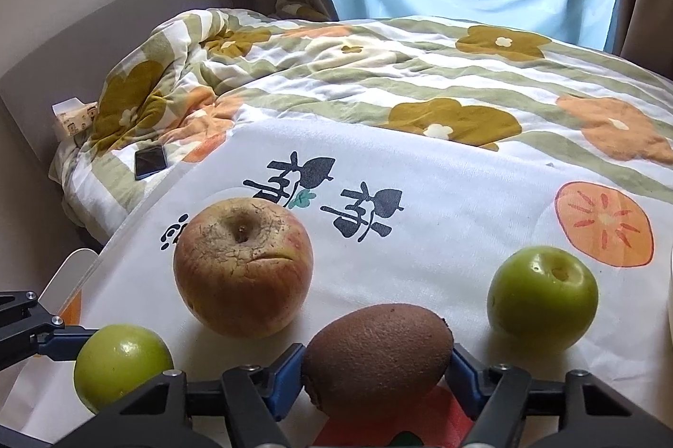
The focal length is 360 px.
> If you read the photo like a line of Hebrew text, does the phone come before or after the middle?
After
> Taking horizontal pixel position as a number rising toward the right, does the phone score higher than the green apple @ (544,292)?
No
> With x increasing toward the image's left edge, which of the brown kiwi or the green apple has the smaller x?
The green apple
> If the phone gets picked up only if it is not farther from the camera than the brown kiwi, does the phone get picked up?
No
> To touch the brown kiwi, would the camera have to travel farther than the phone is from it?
No
